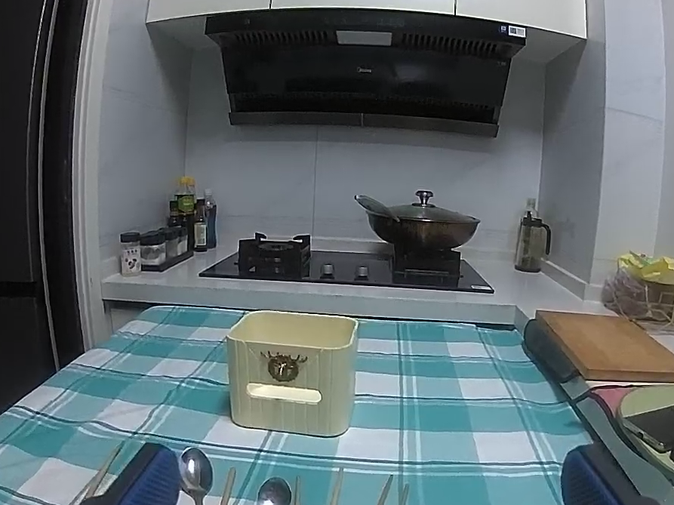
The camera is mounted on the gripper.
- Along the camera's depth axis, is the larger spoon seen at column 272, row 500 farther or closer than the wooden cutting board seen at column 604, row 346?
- Closer
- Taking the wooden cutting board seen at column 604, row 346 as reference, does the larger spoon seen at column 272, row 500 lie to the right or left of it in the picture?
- Left
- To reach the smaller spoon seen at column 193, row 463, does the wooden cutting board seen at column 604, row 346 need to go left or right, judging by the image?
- Left
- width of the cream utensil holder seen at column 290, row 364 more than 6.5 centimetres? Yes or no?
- Yes
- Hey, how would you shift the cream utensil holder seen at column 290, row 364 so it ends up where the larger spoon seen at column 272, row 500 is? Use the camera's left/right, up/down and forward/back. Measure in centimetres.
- Left by 0.1 centimetres, down by 12.5 centimetres and back by 12.5 centimetres
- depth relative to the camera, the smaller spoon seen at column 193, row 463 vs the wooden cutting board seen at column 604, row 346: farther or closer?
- Closer
